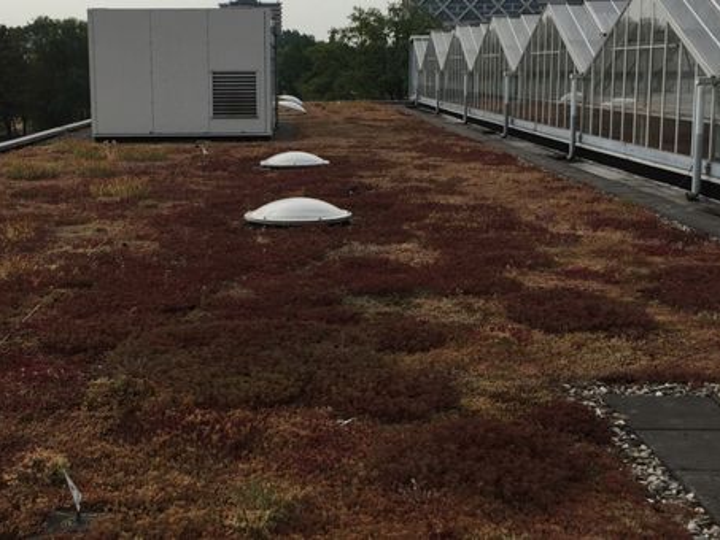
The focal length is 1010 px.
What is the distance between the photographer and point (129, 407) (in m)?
7.93

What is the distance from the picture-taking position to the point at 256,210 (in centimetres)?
1892

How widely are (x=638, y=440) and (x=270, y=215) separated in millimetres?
11349

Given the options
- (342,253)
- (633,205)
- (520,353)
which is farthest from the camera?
(633,205)

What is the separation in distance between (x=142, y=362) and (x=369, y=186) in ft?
49.0

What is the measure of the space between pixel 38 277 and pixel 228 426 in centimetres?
674

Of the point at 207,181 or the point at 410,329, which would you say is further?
the point at 207,181

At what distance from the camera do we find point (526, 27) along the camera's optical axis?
41.7m

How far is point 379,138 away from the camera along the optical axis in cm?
4004

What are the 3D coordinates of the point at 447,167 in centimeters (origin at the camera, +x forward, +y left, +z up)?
(2858, -245, 289)

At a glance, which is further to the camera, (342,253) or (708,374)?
(342,253)

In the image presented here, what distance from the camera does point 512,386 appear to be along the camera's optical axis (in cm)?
866

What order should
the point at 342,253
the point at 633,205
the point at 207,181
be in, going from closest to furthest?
the point at 342,253
the point at 633,205
the point at 207,181

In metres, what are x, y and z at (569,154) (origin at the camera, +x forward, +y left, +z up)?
(30.75, -6.31, 3.47)

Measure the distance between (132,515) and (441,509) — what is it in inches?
72.7

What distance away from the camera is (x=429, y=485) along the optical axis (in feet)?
21.2

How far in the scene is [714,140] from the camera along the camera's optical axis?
21.5m

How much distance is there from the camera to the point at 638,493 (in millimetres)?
6373

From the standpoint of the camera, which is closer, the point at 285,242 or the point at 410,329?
the point at 410,329

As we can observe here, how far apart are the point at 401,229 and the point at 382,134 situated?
25.8 metres

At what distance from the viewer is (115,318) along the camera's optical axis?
1087 centimetres

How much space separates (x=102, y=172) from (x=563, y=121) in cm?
1547

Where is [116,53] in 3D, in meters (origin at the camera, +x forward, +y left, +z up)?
(38.12, 9.27, 8.27)
